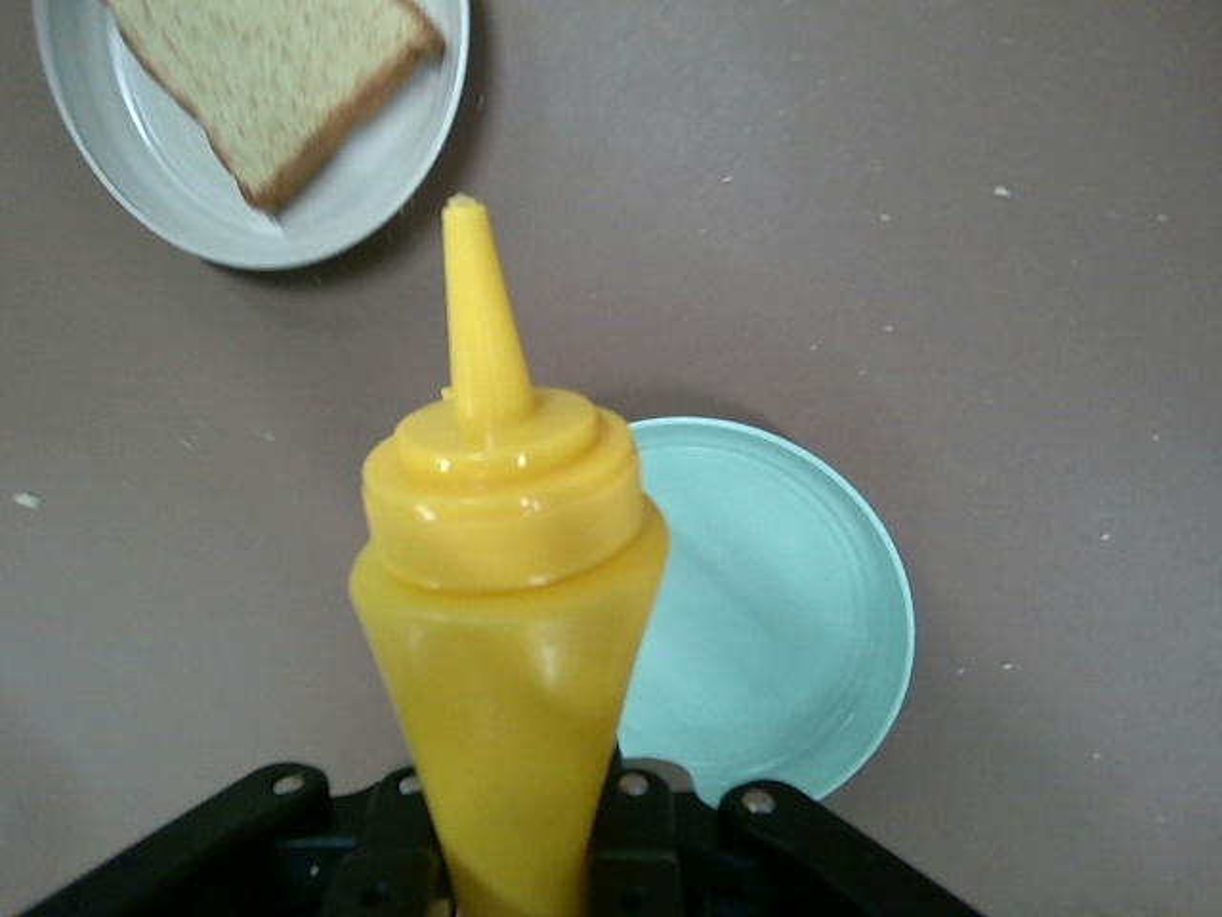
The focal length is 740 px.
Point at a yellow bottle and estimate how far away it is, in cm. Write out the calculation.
Location: (506, 574)
Edges: (371, 534), (651, 600)
Size in the image = √((651 - 371)² + (600 - 534)²) = 288 px
Real size ≈ 3.5 cm
Depth = focal length · real size / size in the image = 740 · 3.5 / 288 = 9.0 cm
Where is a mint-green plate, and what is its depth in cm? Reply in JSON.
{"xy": [774, 663], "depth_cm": 34.8}
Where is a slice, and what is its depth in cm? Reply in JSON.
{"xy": [277, 77], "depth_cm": 31.6}
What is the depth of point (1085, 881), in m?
0.350
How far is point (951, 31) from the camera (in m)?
0.292
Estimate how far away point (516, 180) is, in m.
0.331
